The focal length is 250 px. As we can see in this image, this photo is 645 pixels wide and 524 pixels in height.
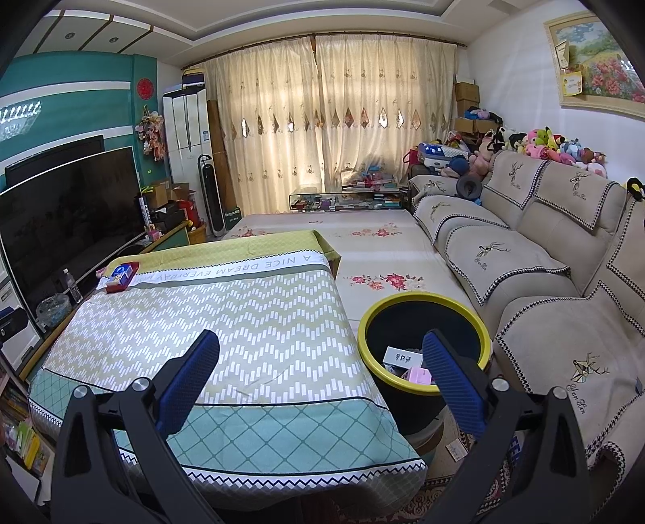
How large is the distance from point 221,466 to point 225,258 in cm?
44.0

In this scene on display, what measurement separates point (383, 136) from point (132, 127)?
2728mm

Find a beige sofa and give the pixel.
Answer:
(544, 282)

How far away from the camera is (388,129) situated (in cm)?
242.0

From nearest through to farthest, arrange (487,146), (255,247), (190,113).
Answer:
(255,247) < (487,146) < (190,113)

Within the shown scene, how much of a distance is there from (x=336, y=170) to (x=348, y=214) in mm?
751

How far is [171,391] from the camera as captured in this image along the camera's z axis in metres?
0.060

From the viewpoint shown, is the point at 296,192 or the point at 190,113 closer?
the point at 190,113

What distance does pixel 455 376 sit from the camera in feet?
0.244

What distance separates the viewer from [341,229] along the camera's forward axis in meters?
2.055

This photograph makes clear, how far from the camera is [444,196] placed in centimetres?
176.6

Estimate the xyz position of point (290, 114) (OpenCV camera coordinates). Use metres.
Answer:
(-0.339, -1.715, 2.466)

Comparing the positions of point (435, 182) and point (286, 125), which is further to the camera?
point (286, 125)

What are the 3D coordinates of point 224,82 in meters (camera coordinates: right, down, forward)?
(-1.149, -2.182, 2.222)

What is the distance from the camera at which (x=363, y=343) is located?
0.363 metres

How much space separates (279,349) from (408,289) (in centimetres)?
107.6

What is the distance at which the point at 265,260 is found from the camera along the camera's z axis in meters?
0.514

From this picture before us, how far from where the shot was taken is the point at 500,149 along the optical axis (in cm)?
157.4
